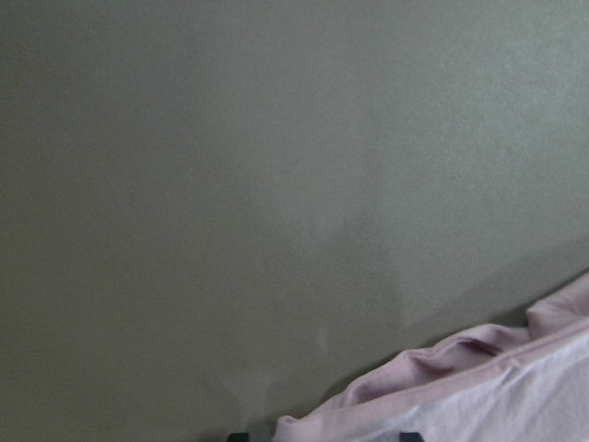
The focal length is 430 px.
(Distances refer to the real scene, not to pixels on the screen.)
The segment joining pixel [408, 65] and pixel [40, 230] has a length of 0.148 meters.
The segment joining pixel [130, 104] and pixel [120, 146] has a length of 0.015 meters.
The segment joining pixel [165, 198] and pixel [461, 40] has a length of 0.132 meters.
Comparing how far pixel [461, 40] and pixel [38, 302] are from the camera, the farther is pixel [461, 40].
The z-distance from the camera to pixel [165, 198] is 0.153 meters.
